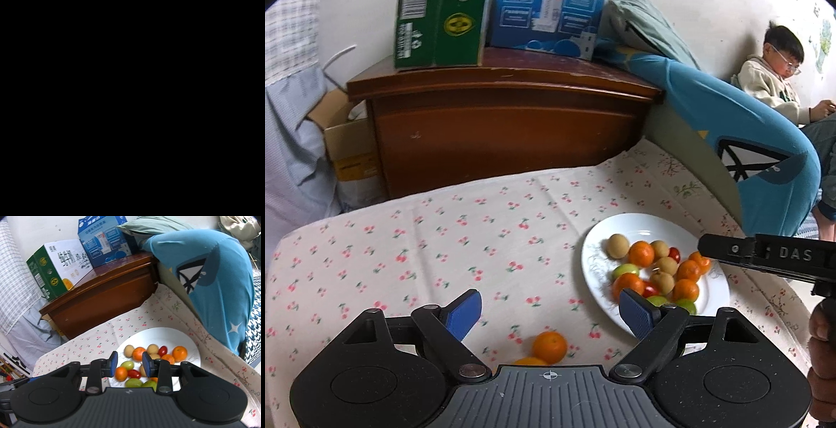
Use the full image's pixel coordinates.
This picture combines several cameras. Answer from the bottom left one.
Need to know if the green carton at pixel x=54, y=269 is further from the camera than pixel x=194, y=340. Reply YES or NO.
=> YES
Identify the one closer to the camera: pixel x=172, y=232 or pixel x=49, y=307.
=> pixel x=172, y=232
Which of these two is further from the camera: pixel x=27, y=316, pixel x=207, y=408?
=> pixel x=27, y=316
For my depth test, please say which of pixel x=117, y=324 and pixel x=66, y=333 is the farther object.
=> pixel x=66, y=333
